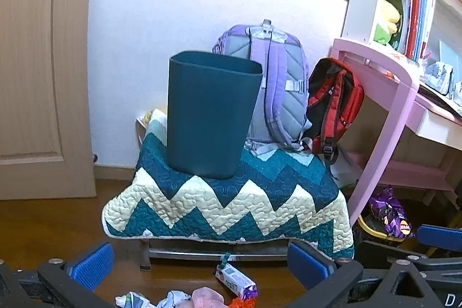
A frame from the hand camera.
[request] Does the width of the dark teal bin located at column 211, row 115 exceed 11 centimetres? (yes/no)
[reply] yes
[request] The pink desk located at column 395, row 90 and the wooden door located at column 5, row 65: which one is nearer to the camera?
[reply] the pink desk
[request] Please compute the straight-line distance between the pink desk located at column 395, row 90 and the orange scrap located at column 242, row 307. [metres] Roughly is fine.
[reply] 0.78 metres
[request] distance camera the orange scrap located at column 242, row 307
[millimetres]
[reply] 743 millimetres
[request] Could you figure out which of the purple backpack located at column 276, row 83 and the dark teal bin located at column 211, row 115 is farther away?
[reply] the purple backpack
